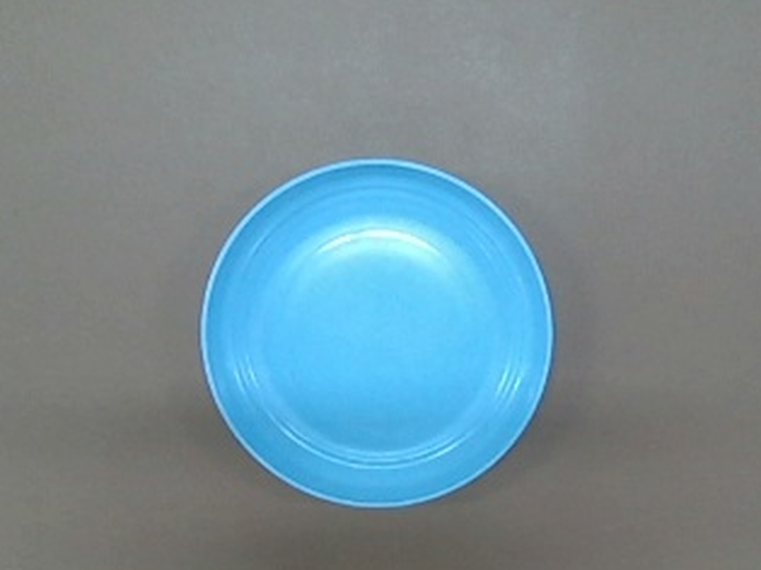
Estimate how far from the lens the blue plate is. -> 54.2 centimetres
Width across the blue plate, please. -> 19.7 centimetres
